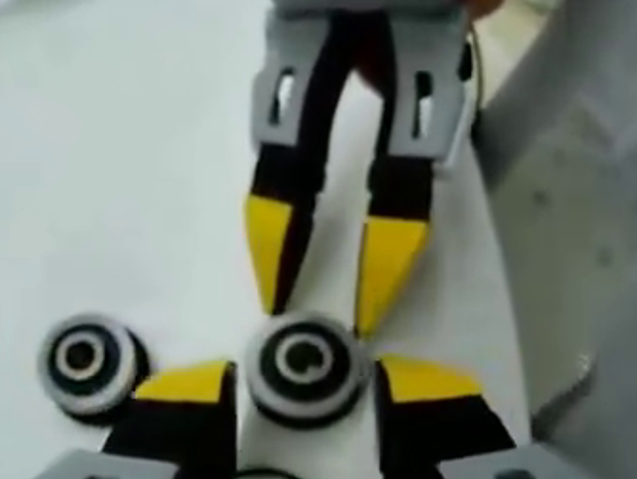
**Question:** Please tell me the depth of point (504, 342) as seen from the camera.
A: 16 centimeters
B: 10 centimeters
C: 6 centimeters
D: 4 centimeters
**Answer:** A

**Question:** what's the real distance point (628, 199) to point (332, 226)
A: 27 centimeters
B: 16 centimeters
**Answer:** B

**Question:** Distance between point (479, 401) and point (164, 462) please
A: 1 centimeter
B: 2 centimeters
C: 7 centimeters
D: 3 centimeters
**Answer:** C

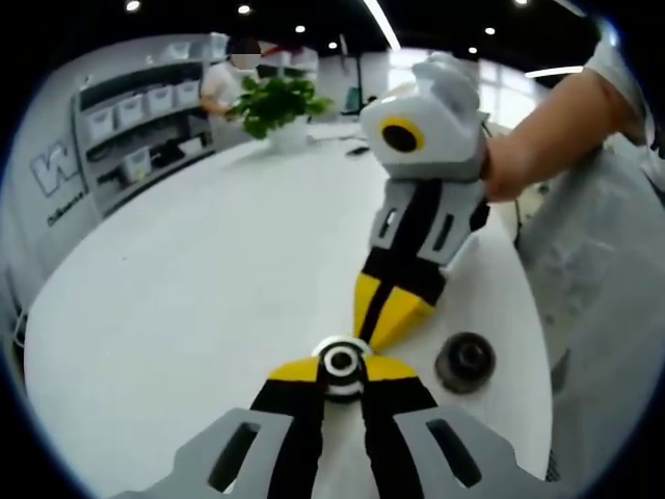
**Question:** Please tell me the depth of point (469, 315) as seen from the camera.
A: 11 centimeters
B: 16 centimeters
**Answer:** B

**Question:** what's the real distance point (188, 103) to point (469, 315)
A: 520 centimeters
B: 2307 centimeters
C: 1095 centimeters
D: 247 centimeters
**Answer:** D

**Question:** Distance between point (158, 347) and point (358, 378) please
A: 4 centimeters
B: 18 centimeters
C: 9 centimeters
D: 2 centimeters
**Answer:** B

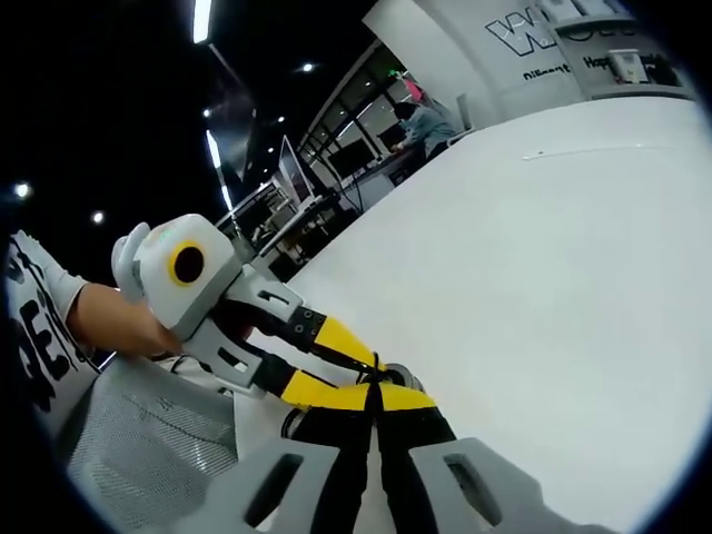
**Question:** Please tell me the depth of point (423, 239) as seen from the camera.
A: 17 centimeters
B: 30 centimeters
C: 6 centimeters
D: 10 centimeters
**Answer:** B

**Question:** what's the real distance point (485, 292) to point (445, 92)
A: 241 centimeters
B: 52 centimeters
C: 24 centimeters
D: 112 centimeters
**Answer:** A

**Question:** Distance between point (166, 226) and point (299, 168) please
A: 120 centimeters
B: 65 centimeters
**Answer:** B

